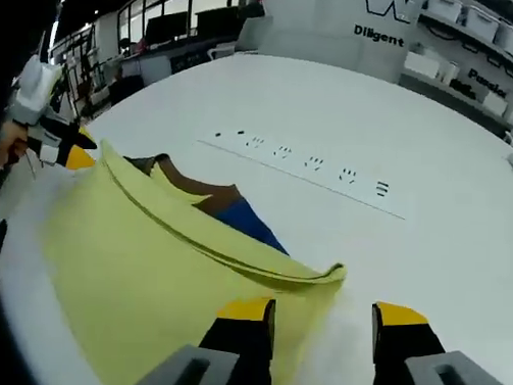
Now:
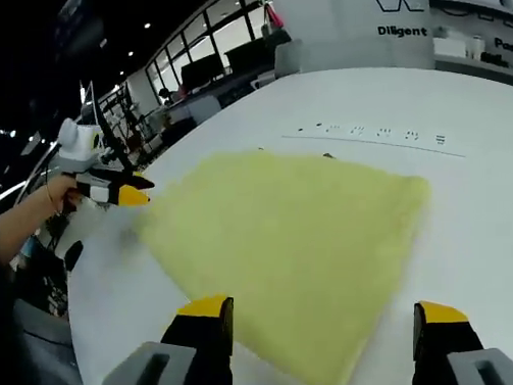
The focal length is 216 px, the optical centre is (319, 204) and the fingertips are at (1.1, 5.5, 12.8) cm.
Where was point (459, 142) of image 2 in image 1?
[403, 197]
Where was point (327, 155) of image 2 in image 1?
[233, 188]
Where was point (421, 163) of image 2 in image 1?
[347, 221]
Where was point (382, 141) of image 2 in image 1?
[308, 177]
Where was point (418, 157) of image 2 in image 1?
[346, 211]
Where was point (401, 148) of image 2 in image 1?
[328, 193]
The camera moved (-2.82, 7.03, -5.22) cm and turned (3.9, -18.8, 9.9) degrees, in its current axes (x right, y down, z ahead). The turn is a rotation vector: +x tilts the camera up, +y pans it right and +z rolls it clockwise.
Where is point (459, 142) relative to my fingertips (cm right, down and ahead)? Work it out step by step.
In image 1: (403, 197)
Lens distortion: too large to triangulate
Depth by eye: about 24.8 cm
Right of the camera: about 19.8 cm
Down from the camera: about -8.8 cm
Offset = (right, down, depth) - fingertips = (19.8, -8.8, 24.8) - (1.1, 5.5, 12.8) = (18.7, -14.3, 12.0) cm
Between the fingers? no
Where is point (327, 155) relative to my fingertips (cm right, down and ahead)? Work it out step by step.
In image 1: (233, 188)
Lens distortion: small
Without the rotation = (233, 188) rotated by (-3.9, 18.8, -9.9) degrees = (308, 211)
Parallax in y = 211 - 155 = 56 px
Pixels from centre = 211 - 204 = 7 px
Depth = (focal length * move down - pixels from centre * move ahead) / parallax = (216 * 7.03 - 7 * (-5.22)) / 56 = (1518.48 - (-36.54)) / 56 = 1555.02 / 56 = 27.8 cm
Right of the camera: about 1.1 cm
Down from the camera: about -6.5 cm
Offset = (right, down, depth) - fingertips = (1.1, -6.5, 27.8) - (1.1, 5.5, 12.8) = (0.0, -12.0, 15.0) cm
Between the fingers? no
